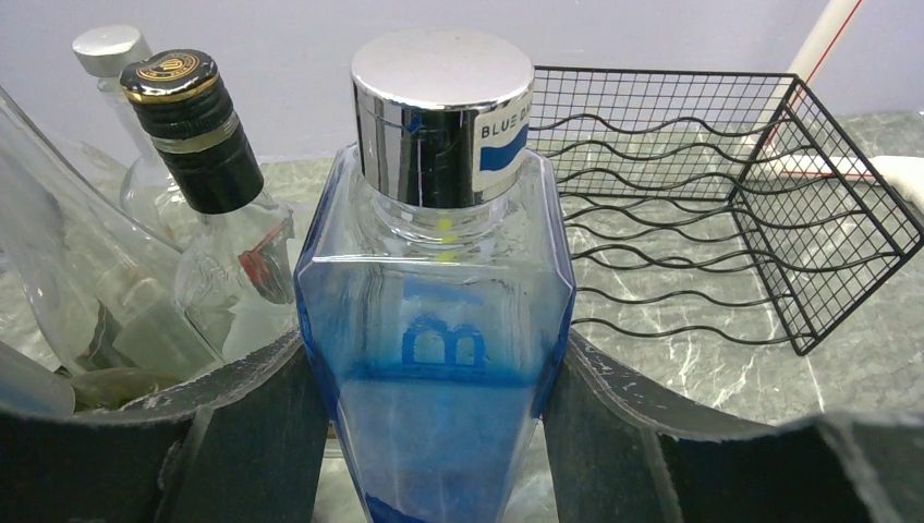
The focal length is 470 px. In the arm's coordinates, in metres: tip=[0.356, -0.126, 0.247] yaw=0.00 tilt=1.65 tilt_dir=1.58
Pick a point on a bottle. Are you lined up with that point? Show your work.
Bottle: at (434, 278)
Going straight down, the gripper lands at: (441, 319)
Error right in the image: about 0.000 m
Error up in the image: about -0.027 m (as if seen from straight overhead; perspective puts the point's pixel above the landing spot)
Image right, in the arm's axes = (cos(yaw), sin(yaw)) = (cos(0.00), sin(0.00)) = (1.000, 0.000)
Image up, in the arm's axes = (-sin(yaw), cos(yaw)) = (0.000, 1.000)
Move = error right * image right + error up * image up = 0.000 * (1.000, 0.000) + (-0.027) * (0.000, 1.000) = (0.000, -0.027) m
Goal = tip + move = (0.356, -0.126) + (0.000, -0.027) = (0.356, -0.153) m
Distance to move = sqrt(0.000^2 + (-0.027)^2) = 0.027 m
Lined up (within 0.02 m)? 0.027 >= 0.02, so no
